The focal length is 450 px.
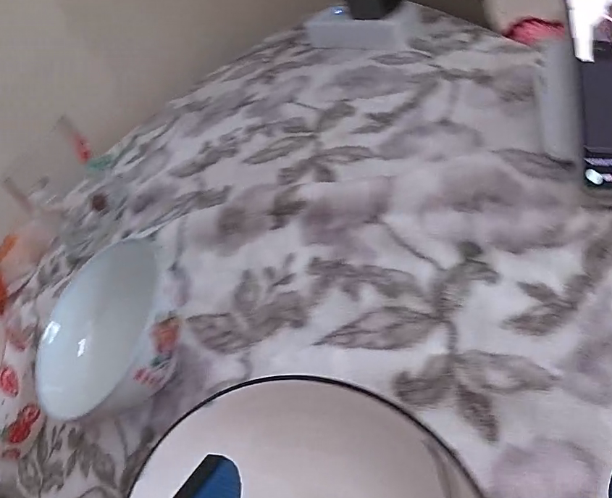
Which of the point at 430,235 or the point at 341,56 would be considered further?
the point at 341,56

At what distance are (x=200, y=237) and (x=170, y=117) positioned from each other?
24.5 centimetres

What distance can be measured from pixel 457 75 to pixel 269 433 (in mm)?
288

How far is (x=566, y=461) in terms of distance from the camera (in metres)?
0.136

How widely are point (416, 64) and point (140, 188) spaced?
0.270 m

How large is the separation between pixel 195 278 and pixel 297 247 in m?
0.076

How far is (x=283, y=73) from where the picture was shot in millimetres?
434

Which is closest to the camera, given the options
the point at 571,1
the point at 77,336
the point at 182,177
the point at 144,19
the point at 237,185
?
the point at 571,1

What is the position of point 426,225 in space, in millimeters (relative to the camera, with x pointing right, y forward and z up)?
(65, 235, 13)

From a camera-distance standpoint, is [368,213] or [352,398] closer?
[352,398]

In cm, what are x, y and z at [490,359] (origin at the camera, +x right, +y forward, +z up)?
(7.9, 17.6, -4.7)

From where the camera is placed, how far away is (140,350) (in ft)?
0.662

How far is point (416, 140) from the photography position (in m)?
0.284

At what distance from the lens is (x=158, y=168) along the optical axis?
0.419 metres

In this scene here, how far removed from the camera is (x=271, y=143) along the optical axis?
352mm

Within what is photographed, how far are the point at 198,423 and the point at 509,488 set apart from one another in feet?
0.461

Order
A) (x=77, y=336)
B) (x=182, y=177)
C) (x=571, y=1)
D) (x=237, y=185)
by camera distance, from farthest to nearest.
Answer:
(x=182, y=177), (x=237, y=185), (x=77, y=336), (x=571, y=1)

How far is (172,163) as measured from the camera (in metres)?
0.410

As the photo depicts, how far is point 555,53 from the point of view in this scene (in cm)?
20.2

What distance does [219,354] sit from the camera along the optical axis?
0.245m

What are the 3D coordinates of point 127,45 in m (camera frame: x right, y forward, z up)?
(-0.239, 0.495, 0.261)

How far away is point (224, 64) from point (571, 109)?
1.534 feet
